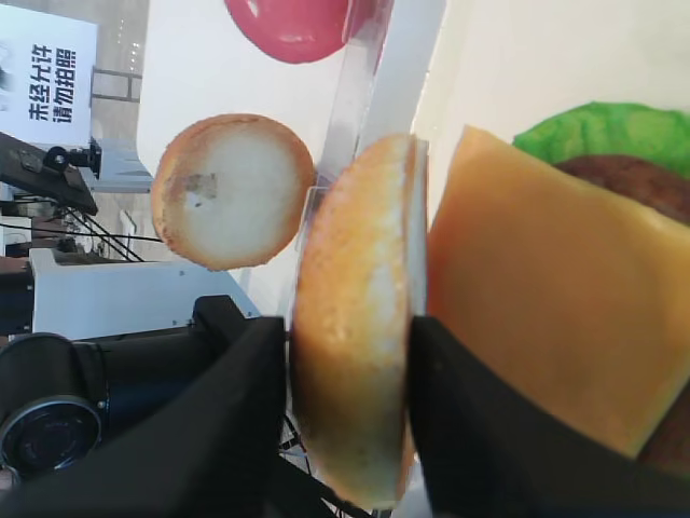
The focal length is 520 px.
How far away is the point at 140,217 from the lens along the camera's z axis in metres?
3.521

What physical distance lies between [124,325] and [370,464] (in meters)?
0.894

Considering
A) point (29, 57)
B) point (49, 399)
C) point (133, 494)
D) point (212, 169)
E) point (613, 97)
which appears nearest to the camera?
point (133, 494)

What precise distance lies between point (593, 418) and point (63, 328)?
2.906 ft

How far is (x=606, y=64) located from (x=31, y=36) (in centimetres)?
276.0

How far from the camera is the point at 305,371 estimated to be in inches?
4.43

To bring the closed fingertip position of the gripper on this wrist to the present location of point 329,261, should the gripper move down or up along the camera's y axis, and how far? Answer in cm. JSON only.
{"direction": "up", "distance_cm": 2.1}

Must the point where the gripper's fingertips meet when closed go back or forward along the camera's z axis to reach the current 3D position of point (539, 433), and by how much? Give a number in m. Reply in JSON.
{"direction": "back", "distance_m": 0.051}

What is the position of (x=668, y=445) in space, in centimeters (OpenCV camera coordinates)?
(8.0, 5.1, 13.3)

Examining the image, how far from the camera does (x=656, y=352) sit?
12.8 cm

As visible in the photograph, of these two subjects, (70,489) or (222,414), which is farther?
(222,414)

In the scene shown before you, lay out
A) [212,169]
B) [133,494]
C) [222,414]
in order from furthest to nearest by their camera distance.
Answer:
[212,169] > [222,414] > [133,494]

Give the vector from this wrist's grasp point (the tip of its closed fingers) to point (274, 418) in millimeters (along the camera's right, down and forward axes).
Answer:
(-15, 11, -14)

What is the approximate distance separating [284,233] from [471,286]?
0.178 metres

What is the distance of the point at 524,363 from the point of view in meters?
0.154

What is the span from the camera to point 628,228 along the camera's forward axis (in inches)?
5.19

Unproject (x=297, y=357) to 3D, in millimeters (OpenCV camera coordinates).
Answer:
(-11, 25, 115)

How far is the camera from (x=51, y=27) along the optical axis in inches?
93.72

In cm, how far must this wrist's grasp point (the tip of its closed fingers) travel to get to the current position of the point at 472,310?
6.0

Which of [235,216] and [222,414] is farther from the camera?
[235,216]

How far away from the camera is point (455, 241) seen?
172 millimetres

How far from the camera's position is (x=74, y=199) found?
1.045 m

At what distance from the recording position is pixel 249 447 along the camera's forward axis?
87 millimetres

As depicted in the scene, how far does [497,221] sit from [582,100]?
0.071 m

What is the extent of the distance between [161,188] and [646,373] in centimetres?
23.3

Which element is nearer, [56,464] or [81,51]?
[56,464]

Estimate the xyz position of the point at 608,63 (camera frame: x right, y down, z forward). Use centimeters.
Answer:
(9.2, -6.3, 18.7)
